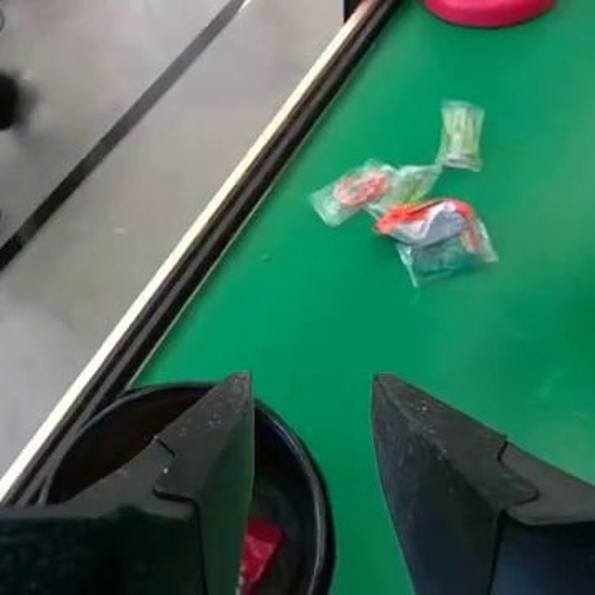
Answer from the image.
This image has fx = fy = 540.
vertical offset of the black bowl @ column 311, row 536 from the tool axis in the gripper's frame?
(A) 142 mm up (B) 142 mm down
B
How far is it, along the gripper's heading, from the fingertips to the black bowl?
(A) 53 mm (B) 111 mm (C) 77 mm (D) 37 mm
B
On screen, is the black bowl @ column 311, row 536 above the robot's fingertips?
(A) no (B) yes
A
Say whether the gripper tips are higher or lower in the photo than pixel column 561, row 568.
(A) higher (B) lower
A
